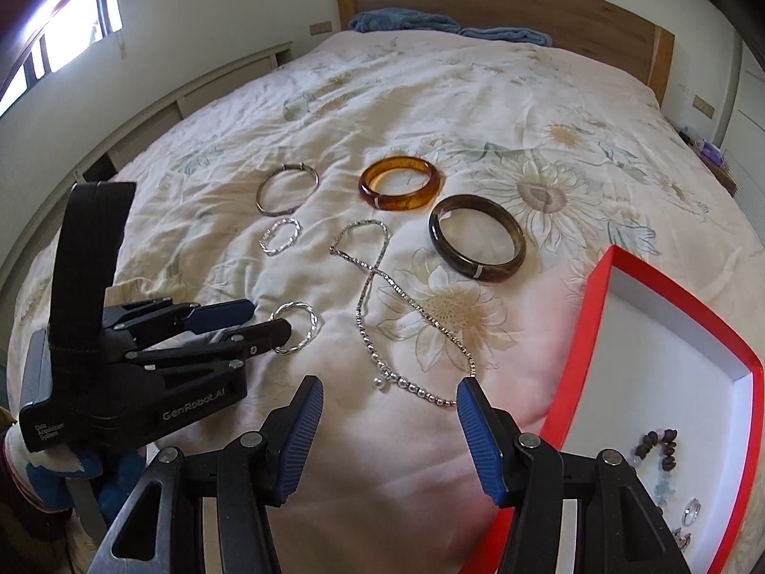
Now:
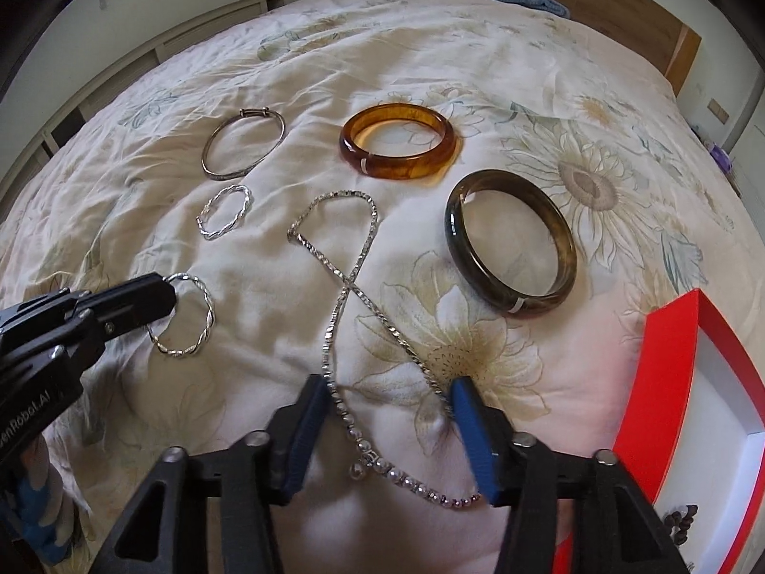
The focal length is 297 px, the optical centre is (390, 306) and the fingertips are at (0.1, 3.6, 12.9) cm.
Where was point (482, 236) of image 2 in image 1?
[455, 235]
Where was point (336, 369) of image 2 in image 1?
[366, 317]
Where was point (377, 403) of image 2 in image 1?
[391, 337]
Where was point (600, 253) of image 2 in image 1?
[549, 241]
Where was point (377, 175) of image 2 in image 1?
[386, 209]
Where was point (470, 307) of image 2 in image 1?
[449, 275]
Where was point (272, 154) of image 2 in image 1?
[311, 197]
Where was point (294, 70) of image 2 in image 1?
[319, 133]
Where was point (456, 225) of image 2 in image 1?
[436, 230]
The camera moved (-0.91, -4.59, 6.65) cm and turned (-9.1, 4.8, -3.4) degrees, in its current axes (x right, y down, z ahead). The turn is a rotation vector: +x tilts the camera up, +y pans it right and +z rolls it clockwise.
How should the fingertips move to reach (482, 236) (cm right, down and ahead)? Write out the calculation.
Match in image 1: (455, 235)
Lens distortion: small
With the camera's turn undone = (455, 235) rotated by (9.1, -4.8, 3.4) degrees = (438, 188)
Shift in y = 188 − 236 = -48 px
Pixels from centre = 188 − 306 = -118 px
Depth = (focal length × move down − pixels from centre × move ahead) / shift = (297 × (-4.59) − (-118) × 6.65) / (-48) = (-1363.23 − (-784.7)) / (-48) = -578.53 / (-48) = 12.1 cm
Right of the camera ≈ 4.0 cm
Down from the camera ≈ -3.0 cm
Offset = (right, down, depth) − fingertips = (4.0, -3.0, 12.1) − (0.1, 3.6, 12.9) = (3.9, -6.6, -0.8) cm
Between the fingers? no
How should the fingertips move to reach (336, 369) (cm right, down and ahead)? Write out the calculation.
Match in image 1: (366, 317)
Lens distortion: small
With the camera's turn undone = (366, 317) rotated by (9.1, -4.8, 3.4) degrees = (341, 267)
Shift in y = 267 − 369 = -102 px
Pixels from centre = 267 − 306 = -39 px
Depth = (focal length × move down − pixels from centre × move ahead) / shift = (297 × (-4.59) − (-39) × 6.65) / (-102) = (-1363.23 − (-259.35)) / (-102) = -1103.88 / (-102) = 10.8 cm
Right of the camera = (x − centre x) × depth / focal length = (336 − 390) × 10.8 / 297 = -2.0 cm
Down from the camera = (y − centre y) × depth / focal length = (369 − 306) × 10.8 / 297 = 2.3 cm
Offset = (right, down, depth) − fingertips = (-2.0, 2.3, 10.8) − (0.1, 3.6, 12.9) = (-2.1, -1.3, -2.1) cm
Between the fingers? maybe
